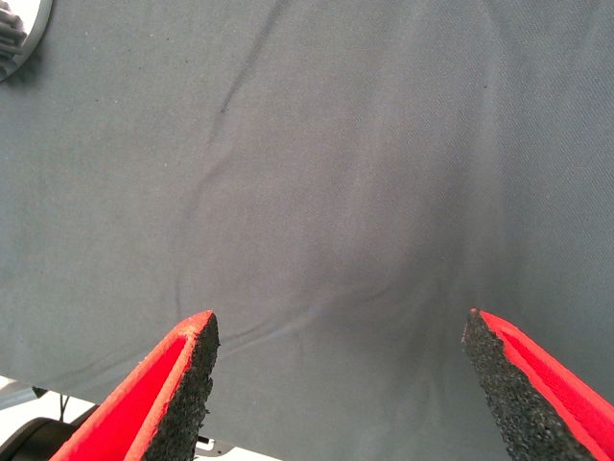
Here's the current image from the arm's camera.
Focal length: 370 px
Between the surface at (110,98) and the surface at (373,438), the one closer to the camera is the surface at (110,98).
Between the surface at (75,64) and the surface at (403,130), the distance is 7.0 inches.
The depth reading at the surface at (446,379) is 8.8 inches.
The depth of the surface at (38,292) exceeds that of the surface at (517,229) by 1.4 inches.
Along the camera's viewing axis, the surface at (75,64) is 7.7 inches out.
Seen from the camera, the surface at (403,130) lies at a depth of 7.5 inches.
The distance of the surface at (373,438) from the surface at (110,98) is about 10.1 inches.
